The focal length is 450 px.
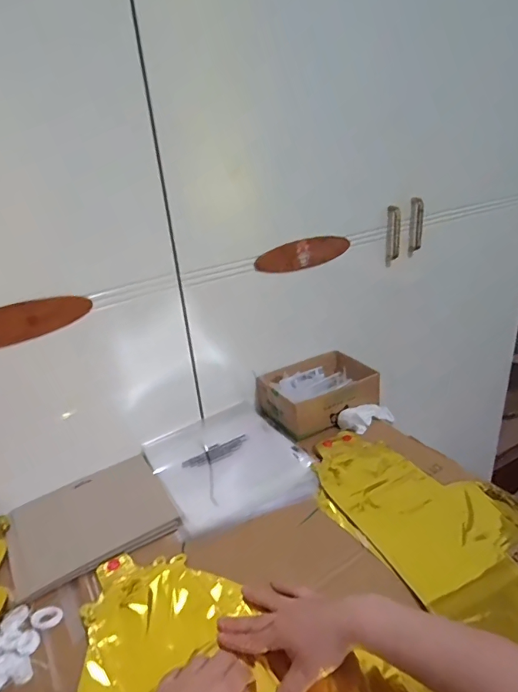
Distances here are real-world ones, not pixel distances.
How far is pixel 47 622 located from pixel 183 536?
0.174m

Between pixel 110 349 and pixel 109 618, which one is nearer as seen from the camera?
pixel 109 618

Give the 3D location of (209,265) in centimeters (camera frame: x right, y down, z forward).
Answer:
(-7.9, -12.9, 71.8)

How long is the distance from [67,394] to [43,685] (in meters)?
0.358

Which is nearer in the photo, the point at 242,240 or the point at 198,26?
the point at 198,26

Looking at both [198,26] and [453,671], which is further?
[198,26]

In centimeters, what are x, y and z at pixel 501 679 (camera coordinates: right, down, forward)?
(17.6, 24.1, 32.3)

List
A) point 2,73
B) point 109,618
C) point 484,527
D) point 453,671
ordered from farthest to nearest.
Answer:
point 2,73 > point 484,527 > point 109,618 > point 453,671

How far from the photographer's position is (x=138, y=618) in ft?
1.599

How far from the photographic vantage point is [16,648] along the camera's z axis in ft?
1.511

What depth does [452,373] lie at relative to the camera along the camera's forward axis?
4.806 ft

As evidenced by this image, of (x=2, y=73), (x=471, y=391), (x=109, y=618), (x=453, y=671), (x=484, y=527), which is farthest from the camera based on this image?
(x=471, y=391)

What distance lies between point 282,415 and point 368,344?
0.876 meters

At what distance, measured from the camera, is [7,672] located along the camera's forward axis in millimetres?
440

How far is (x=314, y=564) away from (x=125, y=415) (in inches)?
14.22

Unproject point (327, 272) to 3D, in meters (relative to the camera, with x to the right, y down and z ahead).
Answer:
(0.227, -0.244, 1.473)

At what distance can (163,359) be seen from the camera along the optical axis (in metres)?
0.723

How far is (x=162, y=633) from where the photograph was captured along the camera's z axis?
1.557ft

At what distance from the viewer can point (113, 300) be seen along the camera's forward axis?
2.170 ft

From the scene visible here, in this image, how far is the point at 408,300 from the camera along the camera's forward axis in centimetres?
137.6

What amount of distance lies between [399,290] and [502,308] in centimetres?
28.9

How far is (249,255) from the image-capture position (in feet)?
2.479
